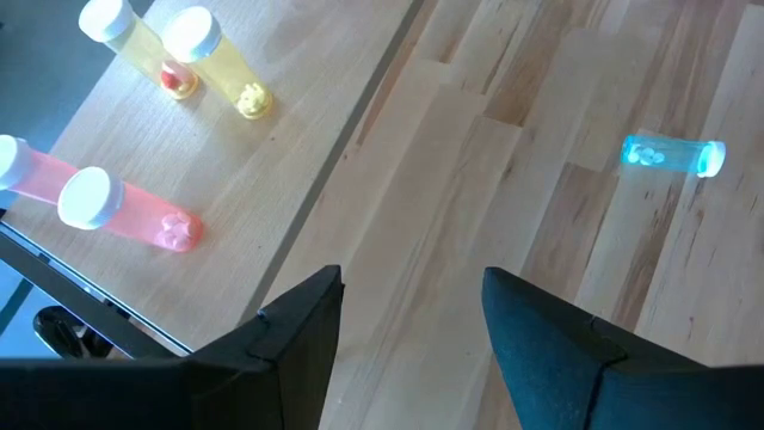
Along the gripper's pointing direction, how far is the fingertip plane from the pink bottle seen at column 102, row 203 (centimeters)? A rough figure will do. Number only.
5

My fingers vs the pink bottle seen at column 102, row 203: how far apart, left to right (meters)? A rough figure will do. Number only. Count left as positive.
+0.13

